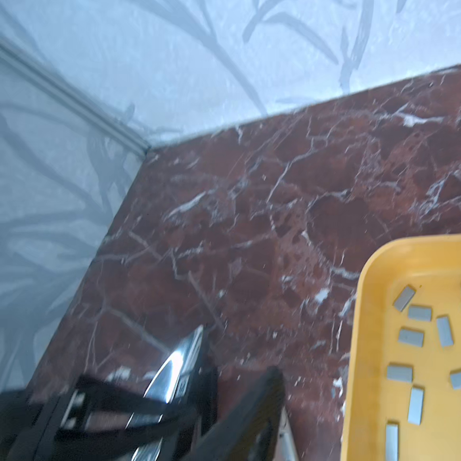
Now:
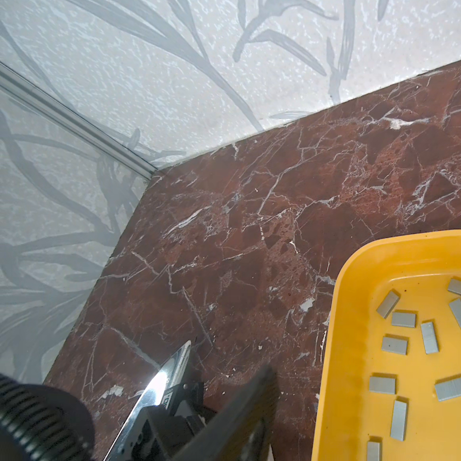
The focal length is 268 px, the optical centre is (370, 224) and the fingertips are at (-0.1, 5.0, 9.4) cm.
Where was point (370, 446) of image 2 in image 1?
[388, 429]
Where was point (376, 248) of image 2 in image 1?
[397, 247]
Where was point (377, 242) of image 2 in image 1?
[398, 241]
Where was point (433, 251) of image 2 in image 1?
[451, 252]
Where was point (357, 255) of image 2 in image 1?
[378, 254]
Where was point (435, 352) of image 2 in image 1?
[449, 344]
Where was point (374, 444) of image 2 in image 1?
[392, 427]
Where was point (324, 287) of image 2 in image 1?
[339, 279]
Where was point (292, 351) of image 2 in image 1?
[308, 339]
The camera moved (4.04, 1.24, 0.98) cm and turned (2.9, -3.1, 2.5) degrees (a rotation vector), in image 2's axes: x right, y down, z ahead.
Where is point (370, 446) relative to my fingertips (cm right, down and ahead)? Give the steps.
In image 1: (388, 429)
Lens distortion: small
With the camera's turn undone = (388, 429) rotated by (-2.9, 3.1, -2.5) degrees = (413, 451)
Disparity in x = 413 - 370 = 43 px
Pixels from centre = 413 - 370 = 43 px
Depth = (focal length * move right - pixels from centre * move ahead) / disparity = (268 * 4.04 - 43 * 0.98) / 43 = (1082.72 - 42.14) / 43 = 1040.58 / 43 = 24.2 cm
Right of the camera ~ 0.0 cm
Down from the camera ~ 18.8 cm
Offset = (right, down, depth) - fingertips = (0.0, 18.8, 24.2) - (-0.1, 5.0, 9.4) = (0.1, 13.8, 14.8) cm
If I closed now, would that point be between the fingertips? no
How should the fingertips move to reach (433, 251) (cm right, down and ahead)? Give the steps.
In image 1: (451, 252)
Lens distortion: small
With the camera's turn undone = (451, 252) rotated by (-2.9, 3.1, -2.5) degrees = (469, 262)
Disparity in x = 469 - 433 = 36 px
Pixels from centre = 469 - 370 = 99 px
Depth = (focal length * move right - pixels from centre * move ahead) / disparity = (268 * 4.04 - 99 * 0.98) / 36 = (1082.72 - 97.02) / 36 = 985.7 / 36 = 27.4 cm
Right of the camera ~ 6.4 cm
Down from the camera ~ 2.5 cm
Offset = (right, down, depth) - fingertips = (6.4, 2.5, 27.4) - (-0.1, 5.0, 9.4) = (6.5, -2.5, 18.0) cm
If I closed now, would that point be between the fingertips? no
